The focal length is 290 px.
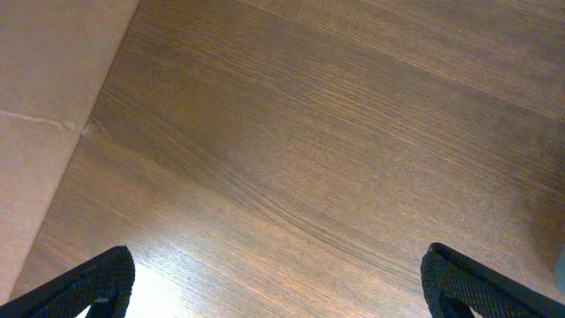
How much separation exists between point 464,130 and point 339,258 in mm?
238

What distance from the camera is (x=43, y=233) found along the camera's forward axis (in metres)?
0.470

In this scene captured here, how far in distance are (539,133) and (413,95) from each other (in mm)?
160

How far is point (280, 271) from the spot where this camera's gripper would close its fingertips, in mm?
330

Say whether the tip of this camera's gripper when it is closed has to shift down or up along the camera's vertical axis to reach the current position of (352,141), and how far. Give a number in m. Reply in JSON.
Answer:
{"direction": "up", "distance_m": 0.059}

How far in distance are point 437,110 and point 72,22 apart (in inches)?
20.30

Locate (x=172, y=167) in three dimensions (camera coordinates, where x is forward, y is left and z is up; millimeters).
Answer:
(439, 170, -11)

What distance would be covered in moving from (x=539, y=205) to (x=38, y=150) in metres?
0.691

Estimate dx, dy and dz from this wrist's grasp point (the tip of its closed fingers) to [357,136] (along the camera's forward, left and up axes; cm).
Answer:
(30.1, -10.3, 6.6)

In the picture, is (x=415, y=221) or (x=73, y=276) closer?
(x=73, y=276)

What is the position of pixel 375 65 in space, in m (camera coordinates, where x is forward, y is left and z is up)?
(0.398, -0.128, 0.131)

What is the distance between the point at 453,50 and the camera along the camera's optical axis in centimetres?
38.2

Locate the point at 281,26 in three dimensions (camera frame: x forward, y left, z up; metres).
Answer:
(0.425, 0.004, 0.199)

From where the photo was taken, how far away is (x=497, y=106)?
1.211 ft

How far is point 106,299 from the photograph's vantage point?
0.080 m

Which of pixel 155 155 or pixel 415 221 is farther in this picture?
pixel 155 155

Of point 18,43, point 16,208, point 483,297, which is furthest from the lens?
point 16,208

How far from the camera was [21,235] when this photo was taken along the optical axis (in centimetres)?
45.4

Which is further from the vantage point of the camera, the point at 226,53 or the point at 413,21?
the point at 226,53

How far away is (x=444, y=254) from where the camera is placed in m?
0.085

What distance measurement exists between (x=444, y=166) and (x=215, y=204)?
0.321 metres

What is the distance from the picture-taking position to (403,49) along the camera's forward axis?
1.291ft

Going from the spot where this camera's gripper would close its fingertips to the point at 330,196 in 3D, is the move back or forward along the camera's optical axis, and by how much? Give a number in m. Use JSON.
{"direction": "forward", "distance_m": 0.302}

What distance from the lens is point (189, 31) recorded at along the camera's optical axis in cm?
45.0

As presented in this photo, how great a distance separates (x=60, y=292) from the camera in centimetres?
6.4

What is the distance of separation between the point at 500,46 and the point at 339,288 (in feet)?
1.265

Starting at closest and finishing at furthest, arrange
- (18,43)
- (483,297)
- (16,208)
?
(483,297), (18,43), (16,208)
